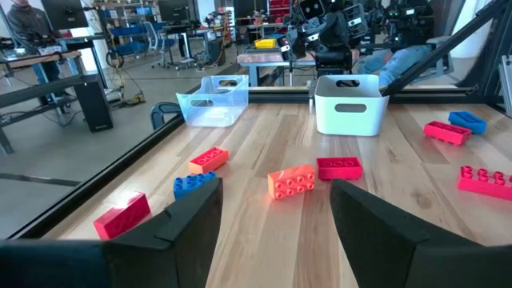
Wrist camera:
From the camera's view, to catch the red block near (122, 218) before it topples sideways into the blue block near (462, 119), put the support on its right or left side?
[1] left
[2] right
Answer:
2
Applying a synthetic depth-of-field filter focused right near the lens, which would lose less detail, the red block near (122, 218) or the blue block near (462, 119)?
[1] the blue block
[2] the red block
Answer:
2
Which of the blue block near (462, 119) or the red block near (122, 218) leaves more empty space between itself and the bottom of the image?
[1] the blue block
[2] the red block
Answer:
1
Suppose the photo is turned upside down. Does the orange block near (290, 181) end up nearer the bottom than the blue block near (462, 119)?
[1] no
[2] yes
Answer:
1
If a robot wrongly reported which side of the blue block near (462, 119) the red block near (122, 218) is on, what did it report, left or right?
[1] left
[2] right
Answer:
2
